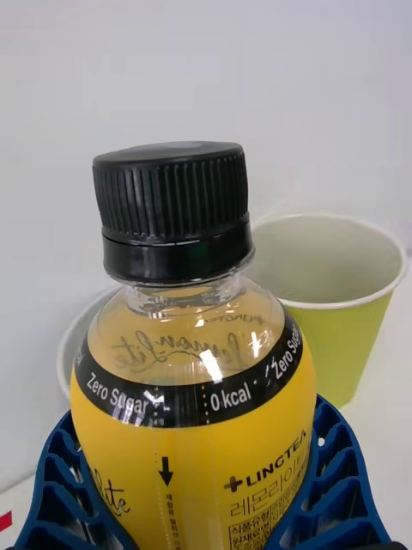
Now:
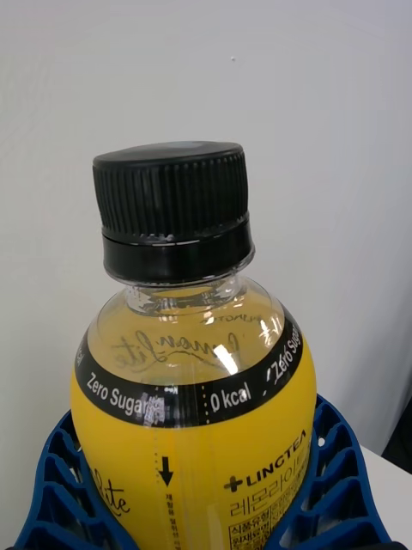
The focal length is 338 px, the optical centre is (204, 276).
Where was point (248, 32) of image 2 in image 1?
out of view
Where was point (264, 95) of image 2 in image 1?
out of view
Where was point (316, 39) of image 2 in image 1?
out of view
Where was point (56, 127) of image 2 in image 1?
out of view
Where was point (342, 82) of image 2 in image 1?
out of view
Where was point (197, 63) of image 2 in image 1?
out of view
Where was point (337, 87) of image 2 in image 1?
out of view
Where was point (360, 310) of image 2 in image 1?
out of view
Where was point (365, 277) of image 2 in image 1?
out of view
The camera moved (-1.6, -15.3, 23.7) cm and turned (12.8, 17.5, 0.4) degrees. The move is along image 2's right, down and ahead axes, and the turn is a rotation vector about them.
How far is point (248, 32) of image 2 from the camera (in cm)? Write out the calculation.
In image 1: out of view, so can't triangulate
Depth ~ 20.1 cm
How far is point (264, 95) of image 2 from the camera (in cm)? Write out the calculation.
In image 1: out of view, so can't triangulate
Depth ~ 22.7 cm
